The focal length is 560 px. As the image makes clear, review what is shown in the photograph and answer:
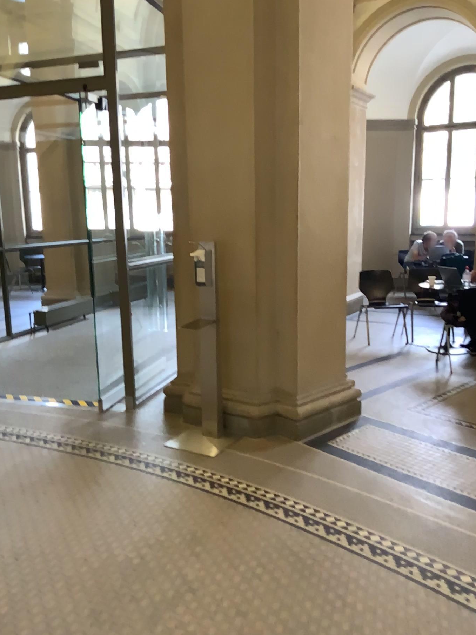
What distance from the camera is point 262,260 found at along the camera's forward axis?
3755 millimetres

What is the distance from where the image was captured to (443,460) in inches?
136

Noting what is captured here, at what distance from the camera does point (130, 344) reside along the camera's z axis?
437 cm

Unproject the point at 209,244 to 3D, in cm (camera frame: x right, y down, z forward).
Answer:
(-19, -48, 367)

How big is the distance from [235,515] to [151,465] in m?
0.80

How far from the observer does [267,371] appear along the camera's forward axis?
3881mm

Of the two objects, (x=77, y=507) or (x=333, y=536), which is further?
(x=77, y=507)

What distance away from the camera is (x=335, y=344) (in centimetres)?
405

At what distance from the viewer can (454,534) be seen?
2.66 metres

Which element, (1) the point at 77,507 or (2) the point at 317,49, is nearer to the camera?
(1) the point at 77,507

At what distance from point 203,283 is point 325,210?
96 centimetres

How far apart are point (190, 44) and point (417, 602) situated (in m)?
3.43

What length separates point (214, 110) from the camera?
367 cm

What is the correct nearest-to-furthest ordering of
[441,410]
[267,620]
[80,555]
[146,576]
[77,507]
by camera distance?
[267,620]
[146,576]
[80,555]
[77,507]
[441,410]

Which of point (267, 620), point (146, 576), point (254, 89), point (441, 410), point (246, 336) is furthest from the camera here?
point (441, 410)

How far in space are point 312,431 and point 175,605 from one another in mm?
1870

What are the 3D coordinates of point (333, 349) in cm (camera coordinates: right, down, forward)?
(69, 23, 405)

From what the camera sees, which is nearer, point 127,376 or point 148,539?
point 148,539

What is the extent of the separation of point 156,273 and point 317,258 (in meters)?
1.38

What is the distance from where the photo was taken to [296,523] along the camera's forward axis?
277 centimetres

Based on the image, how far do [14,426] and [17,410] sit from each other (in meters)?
0.23

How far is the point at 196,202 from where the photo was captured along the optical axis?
3870 millimetres

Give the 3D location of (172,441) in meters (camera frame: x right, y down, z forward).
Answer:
(-0.44, 0.84, 3.79)
